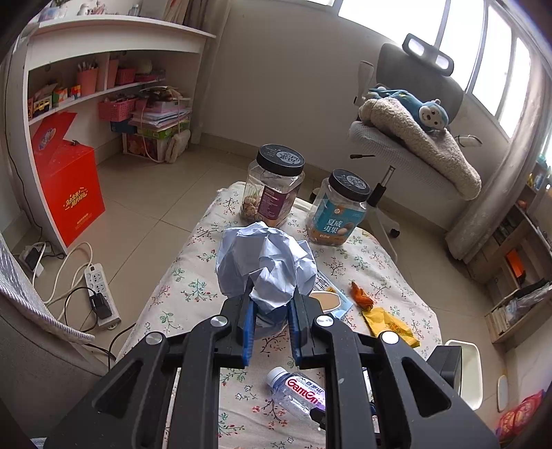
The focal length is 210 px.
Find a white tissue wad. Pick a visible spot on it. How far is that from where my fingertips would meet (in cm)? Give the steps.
Where the fingertips would meet: pixel (271, 284), depth: about 13.1 cm
White tissue wad: pixel (278, 264), depth: about 10.7 cm
Ahead = object depth - fingertip depth = 10.7 - 13.1 = -2.4 cm
Right of the fingertips: about 0.4 cm
Down from the fingertips: about -1.7 cm
Straight-line distance = sqrt(ahead^2 + right^2 + down^2) = sqrt((-2.4)^2 + 0.4^2 + (-1.7)^2) = 3.0 cm
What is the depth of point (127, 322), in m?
0.445
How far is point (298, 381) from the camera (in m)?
0.203
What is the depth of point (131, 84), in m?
0.703
